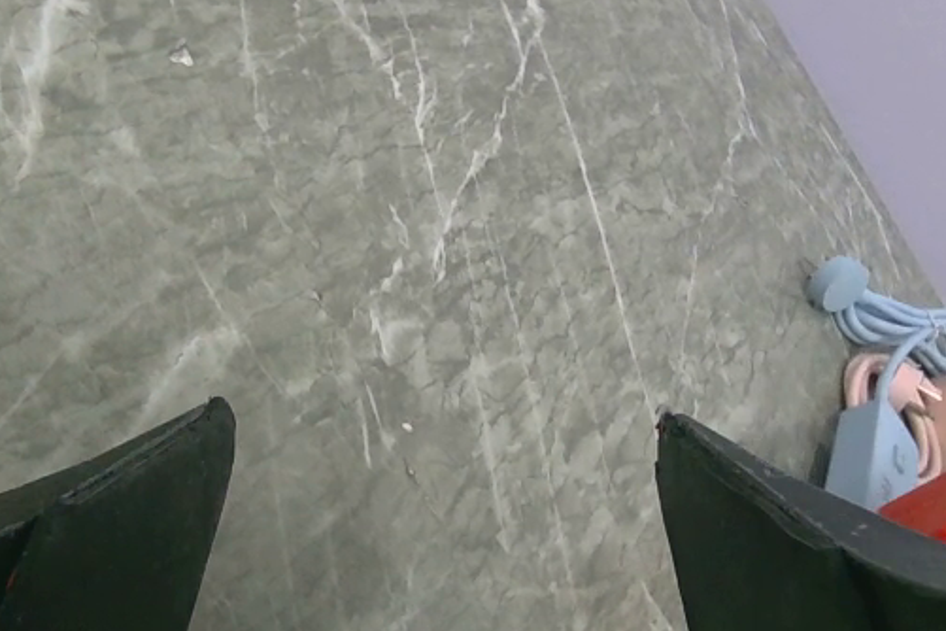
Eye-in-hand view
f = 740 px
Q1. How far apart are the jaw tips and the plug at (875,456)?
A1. About 34.1 cm straight-line.

